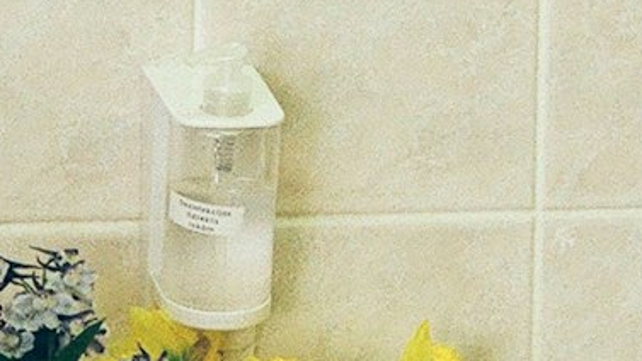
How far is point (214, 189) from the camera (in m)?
1.589
